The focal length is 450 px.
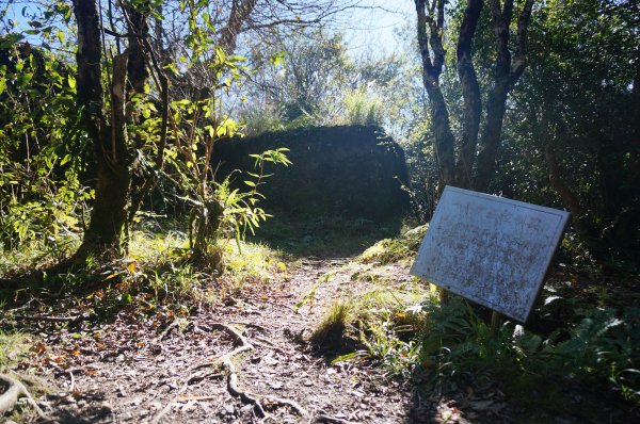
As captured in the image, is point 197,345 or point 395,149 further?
point 395,149

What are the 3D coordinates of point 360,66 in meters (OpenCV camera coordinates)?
(1.56, -5.69, 17.62)

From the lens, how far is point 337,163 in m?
9.30

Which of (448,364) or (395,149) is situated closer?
(448,364)

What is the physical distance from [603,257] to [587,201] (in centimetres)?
137

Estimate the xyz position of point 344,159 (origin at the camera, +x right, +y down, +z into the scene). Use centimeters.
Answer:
(49, -109, 928)

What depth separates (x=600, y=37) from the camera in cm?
538

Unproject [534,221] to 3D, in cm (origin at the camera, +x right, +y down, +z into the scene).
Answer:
(125, 5, 263)

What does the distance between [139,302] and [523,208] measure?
2991mm

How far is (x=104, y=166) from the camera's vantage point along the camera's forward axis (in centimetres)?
415

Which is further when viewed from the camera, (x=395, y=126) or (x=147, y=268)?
(x=395, y=126)

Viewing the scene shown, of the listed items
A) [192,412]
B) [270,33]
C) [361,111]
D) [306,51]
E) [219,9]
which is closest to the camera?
[192,412]

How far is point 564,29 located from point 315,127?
5.02 m

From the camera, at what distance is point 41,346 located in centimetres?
292

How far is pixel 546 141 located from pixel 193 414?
5.20 metres

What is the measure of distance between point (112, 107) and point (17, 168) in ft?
4.43

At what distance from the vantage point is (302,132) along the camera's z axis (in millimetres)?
9562

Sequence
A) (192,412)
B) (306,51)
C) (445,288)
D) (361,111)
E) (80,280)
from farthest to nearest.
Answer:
(306,51)
(361,111)
(80,280)
(445,288)
(192,412)

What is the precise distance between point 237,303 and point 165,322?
0.71 metres

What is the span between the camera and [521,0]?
5.94 metres

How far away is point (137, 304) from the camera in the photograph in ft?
12.1

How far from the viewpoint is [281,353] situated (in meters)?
3.21

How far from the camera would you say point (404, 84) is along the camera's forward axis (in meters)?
17.3
